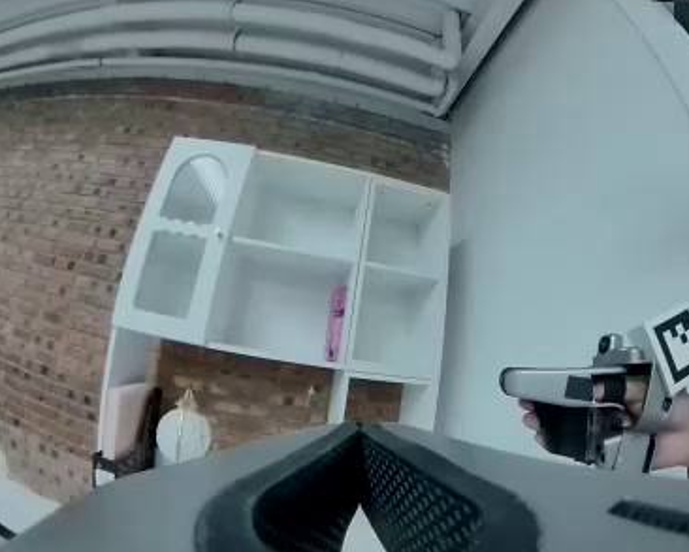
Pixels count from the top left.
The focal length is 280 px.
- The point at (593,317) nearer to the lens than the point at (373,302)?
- yes
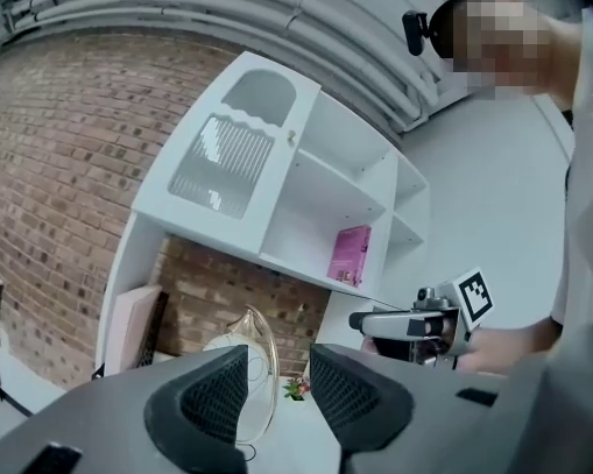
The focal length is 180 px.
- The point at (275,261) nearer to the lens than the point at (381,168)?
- yes
